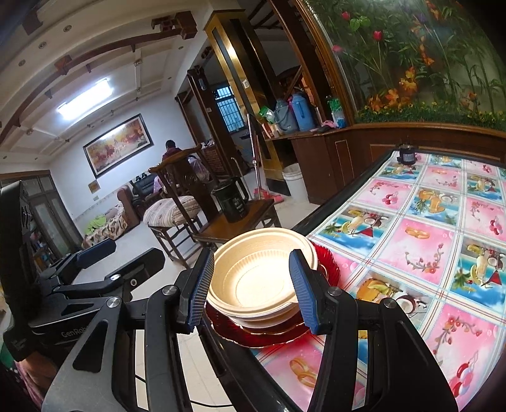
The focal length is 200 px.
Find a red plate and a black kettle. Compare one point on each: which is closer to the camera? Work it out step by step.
Red plate: at (285, 332), depth ≈ 19.7 cm
Black kettle: at (234, 206), depth ≈ 114.7 cm
Depths: 19.7 < 114.7
Closer to the camera: red plate
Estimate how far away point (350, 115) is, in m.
1.24
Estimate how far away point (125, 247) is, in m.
2.85
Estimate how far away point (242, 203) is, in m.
1.18
